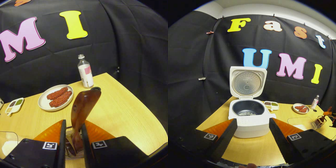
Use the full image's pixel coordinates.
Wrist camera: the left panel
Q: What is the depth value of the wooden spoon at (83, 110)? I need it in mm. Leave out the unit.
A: 94
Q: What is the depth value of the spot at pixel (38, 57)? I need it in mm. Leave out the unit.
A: 481
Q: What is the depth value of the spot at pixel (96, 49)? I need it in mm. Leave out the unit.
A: 595
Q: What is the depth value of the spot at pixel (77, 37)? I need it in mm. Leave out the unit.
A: 506
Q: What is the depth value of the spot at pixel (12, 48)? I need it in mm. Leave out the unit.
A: 370
